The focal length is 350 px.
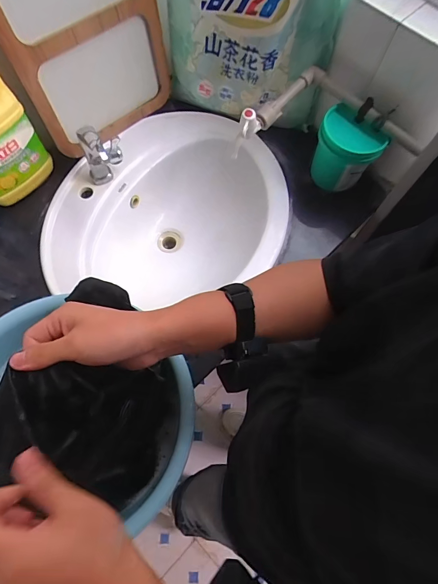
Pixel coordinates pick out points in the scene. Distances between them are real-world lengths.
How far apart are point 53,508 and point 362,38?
2.528 feet

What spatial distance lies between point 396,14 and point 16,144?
67.7cm

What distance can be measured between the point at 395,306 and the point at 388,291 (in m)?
0.016

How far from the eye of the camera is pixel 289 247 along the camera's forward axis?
69.6cm

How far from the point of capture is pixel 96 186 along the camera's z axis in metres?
0.725

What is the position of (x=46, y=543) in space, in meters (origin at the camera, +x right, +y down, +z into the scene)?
(-0.114, 0.167, 0.231)

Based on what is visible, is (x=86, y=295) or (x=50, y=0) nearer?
(x=86, y=295)

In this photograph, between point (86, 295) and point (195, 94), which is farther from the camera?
point (195, 94)

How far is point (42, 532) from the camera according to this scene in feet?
0.766

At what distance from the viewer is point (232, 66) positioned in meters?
0.700

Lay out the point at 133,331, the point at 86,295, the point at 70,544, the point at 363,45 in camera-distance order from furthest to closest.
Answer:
1. the point at 363,45
2. the point at 86,295
3. the point at 133,331
4. the point at 70,544

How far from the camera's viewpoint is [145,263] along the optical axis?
0.808 metres

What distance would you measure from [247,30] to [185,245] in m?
0.444

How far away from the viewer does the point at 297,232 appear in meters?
0.720

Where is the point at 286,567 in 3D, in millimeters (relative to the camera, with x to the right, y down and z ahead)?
(78, 320, 405)

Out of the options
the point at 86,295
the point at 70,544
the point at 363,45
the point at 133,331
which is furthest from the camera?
the point at 363,45

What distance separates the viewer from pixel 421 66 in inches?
22.33

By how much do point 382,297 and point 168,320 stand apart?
197mm

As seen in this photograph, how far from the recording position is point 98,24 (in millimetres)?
594

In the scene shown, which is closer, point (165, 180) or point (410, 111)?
point (410, 111)

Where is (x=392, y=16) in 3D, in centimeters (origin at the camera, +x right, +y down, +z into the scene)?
(27.9, -44.4, 56.1)

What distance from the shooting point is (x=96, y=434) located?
12.92 inches

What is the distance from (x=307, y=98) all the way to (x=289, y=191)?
0.184 m
